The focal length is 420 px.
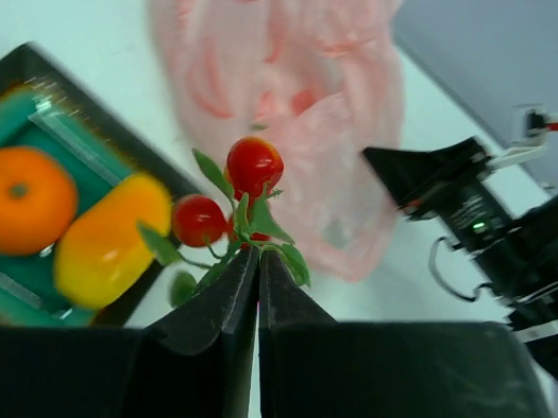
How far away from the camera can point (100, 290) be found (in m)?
0.29

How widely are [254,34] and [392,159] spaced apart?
0.19 metres

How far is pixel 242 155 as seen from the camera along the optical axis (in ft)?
0.56

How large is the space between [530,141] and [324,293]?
0.872 feet

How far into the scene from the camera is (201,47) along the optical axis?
0.41m

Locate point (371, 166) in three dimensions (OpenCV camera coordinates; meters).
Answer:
(0.098, -0.046, 0.443)

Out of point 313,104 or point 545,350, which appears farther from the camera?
point 313,104

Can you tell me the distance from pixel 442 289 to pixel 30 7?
620mm

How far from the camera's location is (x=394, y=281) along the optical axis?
1.871 feet

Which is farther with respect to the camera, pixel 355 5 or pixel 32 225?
pixel 355 5

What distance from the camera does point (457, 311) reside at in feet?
2.10

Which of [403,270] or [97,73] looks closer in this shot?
[97,73]

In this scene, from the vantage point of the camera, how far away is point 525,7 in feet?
2.01

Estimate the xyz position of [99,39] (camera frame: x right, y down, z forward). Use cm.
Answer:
(-17.5, -16.5, 40.0)

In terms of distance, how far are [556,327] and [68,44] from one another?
488 millimetres

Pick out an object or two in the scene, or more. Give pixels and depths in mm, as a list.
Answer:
- cherry sprig [254, 166]: 170 mm

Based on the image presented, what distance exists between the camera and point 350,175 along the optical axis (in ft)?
1.49

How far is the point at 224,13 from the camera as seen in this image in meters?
0.41
